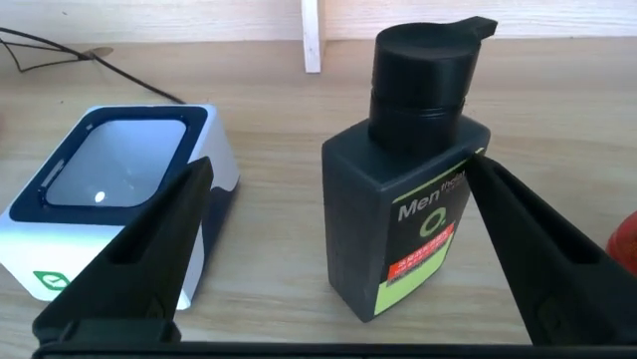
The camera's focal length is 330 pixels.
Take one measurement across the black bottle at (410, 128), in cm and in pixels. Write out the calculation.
True span ~ 13.0 cm
Endpoints: (348, 303), (448, 24)
Span in pixels = sqrt((448 - 348)**2 + (303 - 24)**2) = 296 px
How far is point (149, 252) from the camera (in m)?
0.077
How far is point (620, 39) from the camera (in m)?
0.371
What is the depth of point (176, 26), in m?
0.444
